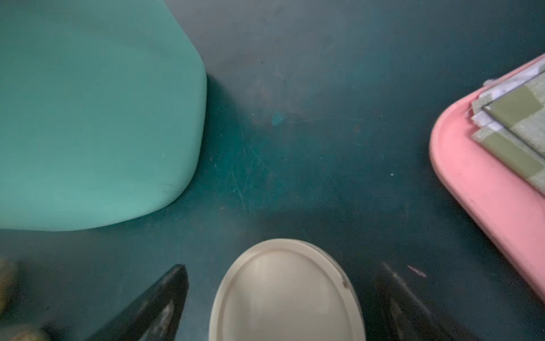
Q: Find the depth of the point at [418, 188]. Measure in mm.
A: 115
Q: depth of the point at [77, 253]
Measure in mm.
A: 185
Q: I'm wondering how far the point at [119, 58] is from the point at [328, 241]. Measure in mm.
A: 163
Q: Pick the farther one: the point at [452, 280] or the point at [144, 187].
A: point at [144, 187]
Q: Distance of the point at [418, 188] relative to the point at [439, 81]? Measure in mm.
A: 77
Q: Give the 3D distance separating the point at [452, 280] and the point at [144, 187]. Measure in mm.
A: 197
